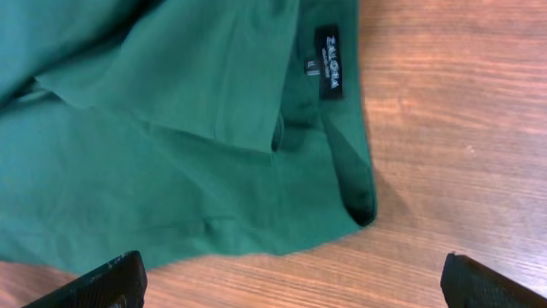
| fingertips to the green cloth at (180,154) | 140 mm |
